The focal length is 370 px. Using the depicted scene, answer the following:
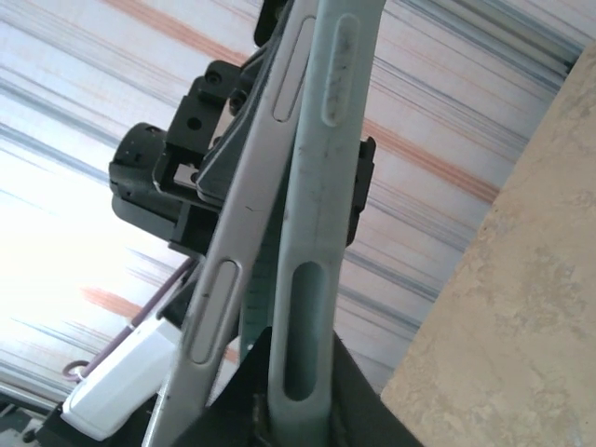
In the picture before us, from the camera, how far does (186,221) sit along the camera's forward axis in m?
0.243

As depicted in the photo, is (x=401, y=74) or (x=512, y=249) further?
(x=401, y=74)

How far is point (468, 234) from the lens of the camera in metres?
0.713

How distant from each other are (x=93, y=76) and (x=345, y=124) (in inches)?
28.95

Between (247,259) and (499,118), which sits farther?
(499,118)

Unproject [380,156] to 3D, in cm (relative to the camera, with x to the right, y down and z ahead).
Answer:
(15.8, -12.0, 68.5)

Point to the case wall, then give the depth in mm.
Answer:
[321, 186], 63 mm

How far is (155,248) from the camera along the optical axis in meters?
0.711

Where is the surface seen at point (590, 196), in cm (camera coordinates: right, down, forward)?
(36.2, -3.0, 44.7)

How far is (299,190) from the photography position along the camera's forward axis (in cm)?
6.3

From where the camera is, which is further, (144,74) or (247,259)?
(144,74)

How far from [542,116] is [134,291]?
2.776ft

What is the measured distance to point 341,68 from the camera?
6.2cm

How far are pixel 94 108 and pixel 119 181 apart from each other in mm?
523

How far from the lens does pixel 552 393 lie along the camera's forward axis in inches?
14.96

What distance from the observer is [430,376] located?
1.909ft

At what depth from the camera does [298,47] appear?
80 mm

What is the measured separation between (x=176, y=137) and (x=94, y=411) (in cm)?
30.7
